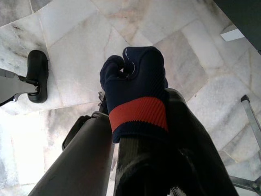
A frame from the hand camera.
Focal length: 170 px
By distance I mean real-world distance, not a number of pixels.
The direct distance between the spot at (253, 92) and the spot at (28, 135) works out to ninety-four centimetres.
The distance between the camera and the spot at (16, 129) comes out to sixty-seven centimetres.
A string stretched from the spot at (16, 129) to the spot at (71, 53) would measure thirty-nine centimetres.
